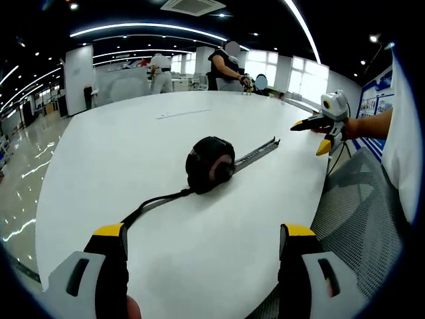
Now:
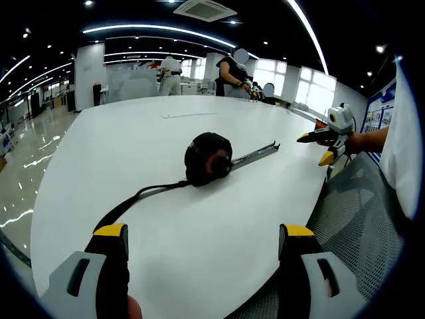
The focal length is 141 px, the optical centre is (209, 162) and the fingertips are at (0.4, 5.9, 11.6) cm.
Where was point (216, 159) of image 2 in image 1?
[219, 165]
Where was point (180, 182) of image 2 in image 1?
[182, 191]
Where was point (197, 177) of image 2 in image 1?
[200, 185]
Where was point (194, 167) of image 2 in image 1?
[197, 175]
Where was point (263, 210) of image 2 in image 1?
[268, 213]
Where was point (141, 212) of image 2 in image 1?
[146, 225]
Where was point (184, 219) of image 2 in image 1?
[191, 231]
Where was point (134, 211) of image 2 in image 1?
[138, 224]
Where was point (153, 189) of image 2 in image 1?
[155, 201]
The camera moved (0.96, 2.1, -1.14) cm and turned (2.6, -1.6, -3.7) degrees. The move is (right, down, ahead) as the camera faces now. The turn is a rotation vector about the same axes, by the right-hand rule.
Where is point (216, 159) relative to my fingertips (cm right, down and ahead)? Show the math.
Same point in image 1: (219, 165)
Lens distortion: small
With the camera's turn undone = (219, 165) rotated by (-2.6, 1.6, 3.7) degrees = (223, 172)
Shift in y = 172 - 159 = 13 px
Pixels from centre = 172 - 162 = 10 px
Depth = (focal length * move down - pixels from centre * move ahead) / shift = (141 * 2.1 - 10 * (-1.14)) / 13 = (296.1 - (-11.4)) / 13 = 307.5 / 13 = 23.7 cm
Right of the camera = (x - centre x) * depth / focal length = (216 - 209) * 23.7 / 141 = 1.2 cm
Down from the camera = (y - centre y) * depth / focal length = (159 - 162) * 23.7 / 141 = -0.5 cm
From the fingertips = (right, down, depth) - fingertips = (1.2, -0.5, 23.7) - (0.4, 5.9, 11.6) = (0.8, -6.4, 12.1) cm
Would the fingertips close on that exact spot? no
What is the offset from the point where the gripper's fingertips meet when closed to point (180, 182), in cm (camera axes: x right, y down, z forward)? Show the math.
Same point in image 1: (182, 191)
Lens distortion: small
With the camera's turn undone = (182, 191) rotated by (-2.6, 1.6, 3.7) degrees = (184, 196)
Shift in y = 196 - 182 = 14 px
Pixels from centre = 196 - 162 = 34 px
Depth = (focal length * move down - pixels from centre * move ahead) / shift = (141 * 2.1 - 34 * (-1.14)) / 14 = (296.1 - (-38.76)) / 14 = 334.86 / 14 = 23.9 cm
Right of the camera: about -5.1 cm
Down from the camera: about 3.5 cm
From the fingertips = (right, down, depth) - fingertips = (-5.1, 3.5, 23.9) - (0.4, 5.9, 11.6) = (-5.5, -2.4, 12.3) cm
Would the fingertips close on that exact spot? no
